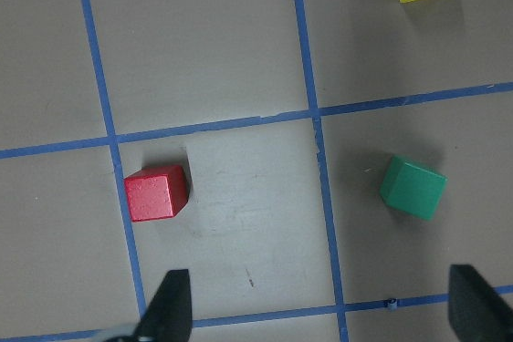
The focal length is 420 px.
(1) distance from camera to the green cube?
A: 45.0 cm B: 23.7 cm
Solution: A
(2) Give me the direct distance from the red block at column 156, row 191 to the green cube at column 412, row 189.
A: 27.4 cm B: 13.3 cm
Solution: A
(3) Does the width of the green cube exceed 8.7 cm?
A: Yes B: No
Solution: B
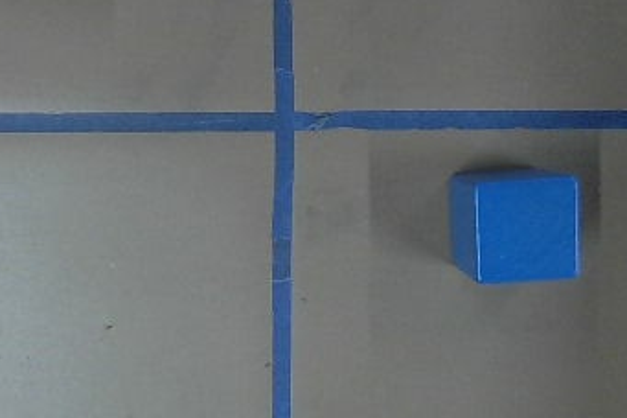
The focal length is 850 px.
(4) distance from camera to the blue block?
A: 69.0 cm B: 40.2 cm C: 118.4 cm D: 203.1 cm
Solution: B
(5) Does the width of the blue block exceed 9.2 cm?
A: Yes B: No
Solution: B
